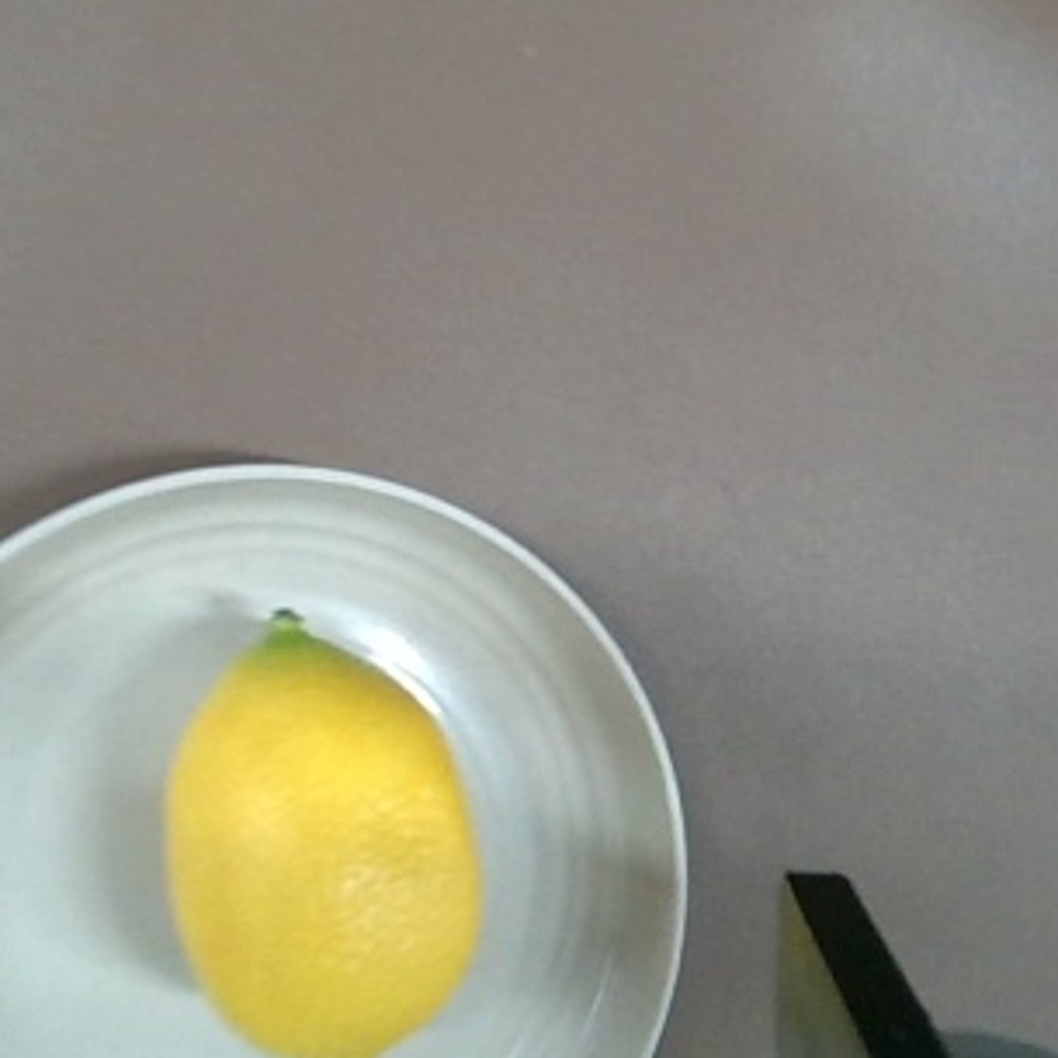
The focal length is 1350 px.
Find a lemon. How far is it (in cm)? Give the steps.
Location: (324, 865)
Opposite edges: (219, 1011), (421, 708)
Apparent size = √((421 - 219)² + (1011 - 708)²) = 364 px
Physical size ≈ 6.9 cm
Depth = focal length · physical size / apparent size = 1350 · 6.9 / 364 = 25.6 cm
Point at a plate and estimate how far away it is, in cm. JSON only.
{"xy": [8, 733], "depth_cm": 28.7}
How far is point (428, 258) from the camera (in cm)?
32.4
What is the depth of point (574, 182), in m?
0.334
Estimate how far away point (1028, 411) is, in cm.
36.9
